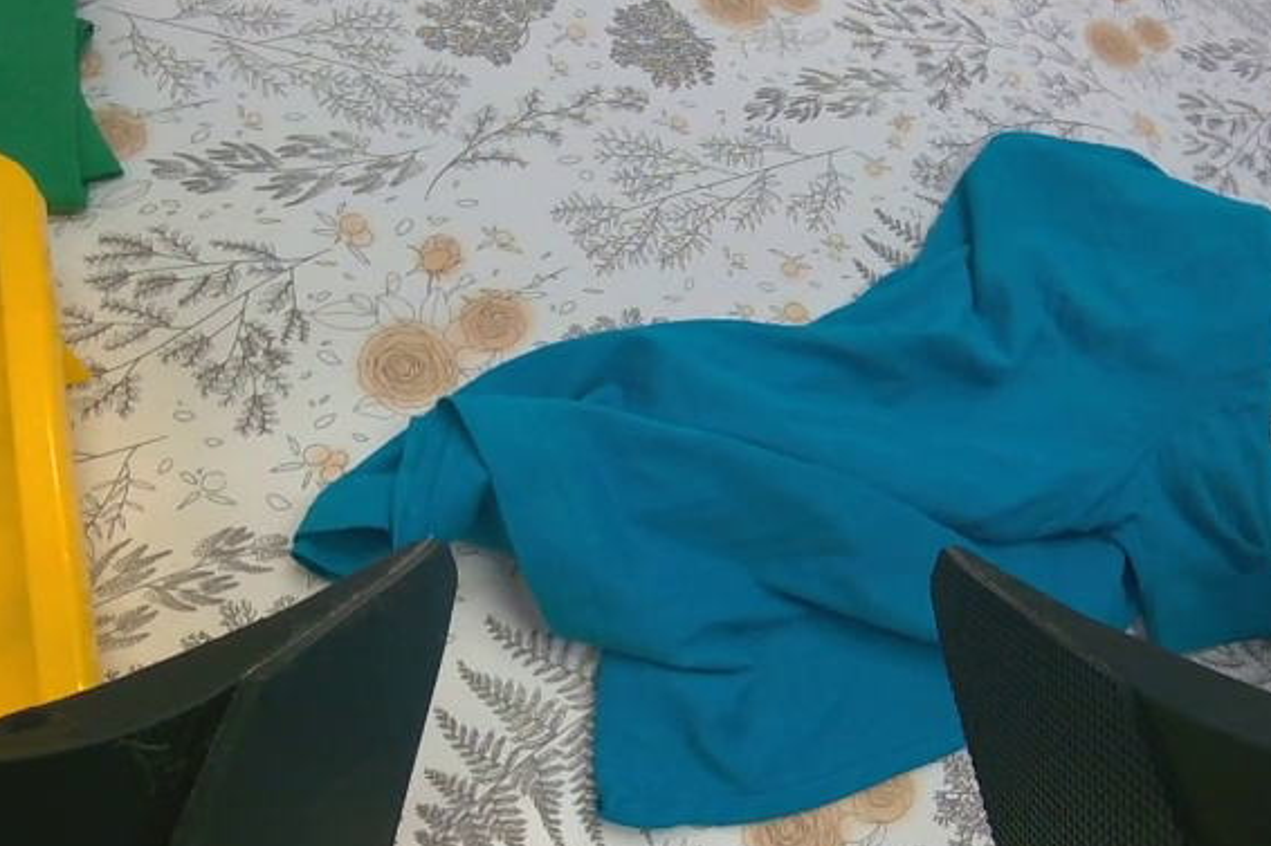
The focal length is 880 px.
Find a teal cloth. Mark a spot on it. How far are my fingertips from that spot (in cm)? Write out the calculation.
Where the fingertips would meet: pixel (686, 563), depth ≈ 14.9 cm
Teal cloth: pixel (728, 499), depth ≈ 33.4 cm
Ahead = object depth - fingertip depth = 33.4 - 14.9 = 18.5 cm
Right of the fingertips ≈ 1.4 cm
Down from the fingertips ≈ -0.2 cm
Straight-line distance = √(ahead² + right² + down²) = √(18.5² + 1.4² + (-0.2)²) = 18.6 cm
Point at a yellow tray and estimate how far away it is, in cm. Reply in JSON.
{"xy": [46, 656], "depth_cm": 23.6}
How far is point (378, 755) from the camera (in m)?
0.12
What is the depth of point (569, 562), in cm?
31.0
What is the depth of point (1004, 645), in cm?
11.3
